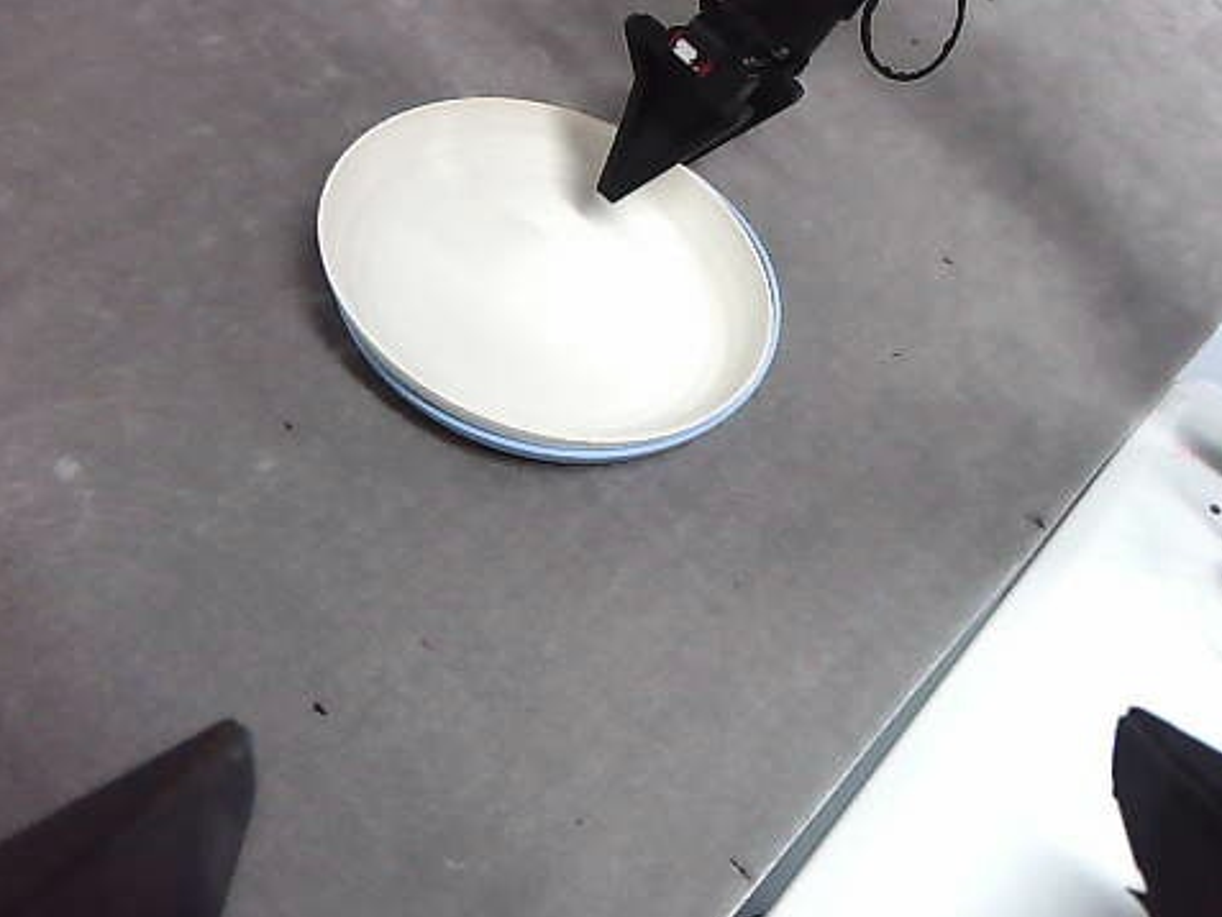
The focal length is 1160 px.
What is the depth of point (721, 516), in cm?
49.7
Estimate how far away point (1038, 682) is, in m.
0.48
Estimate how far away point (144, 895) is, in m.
0.10
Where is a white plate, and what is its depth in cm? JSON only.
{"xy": [580, 326], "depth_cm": 52.8}
